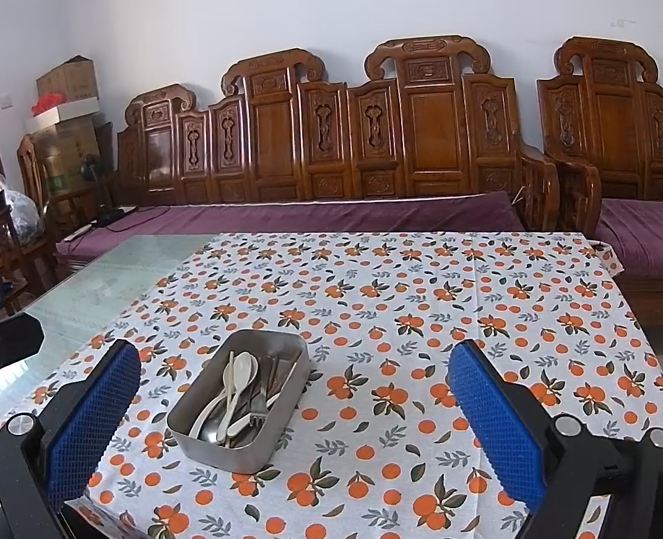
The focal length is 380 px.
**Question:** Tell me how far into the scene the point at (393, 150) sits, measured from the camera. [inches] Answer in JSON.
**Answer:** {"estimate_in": 58.8}

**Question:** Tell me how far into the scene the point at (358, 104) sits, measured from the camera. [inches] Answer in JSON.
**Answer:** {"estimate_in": 58.7}

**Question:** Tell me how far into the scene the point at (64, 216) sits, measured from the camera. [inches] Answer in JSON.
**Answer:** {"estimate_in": 65.3}

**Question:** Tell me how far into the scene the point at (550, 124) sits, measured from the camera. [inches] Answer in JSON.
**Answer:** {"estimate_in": 49.9}

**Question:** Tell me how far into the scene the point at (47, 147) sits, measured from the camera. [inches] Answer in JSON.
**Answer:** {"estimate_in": 65.1}

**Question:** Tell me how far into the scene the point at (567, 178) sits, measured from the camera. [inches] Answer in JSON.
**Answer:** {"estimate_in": 39.3}

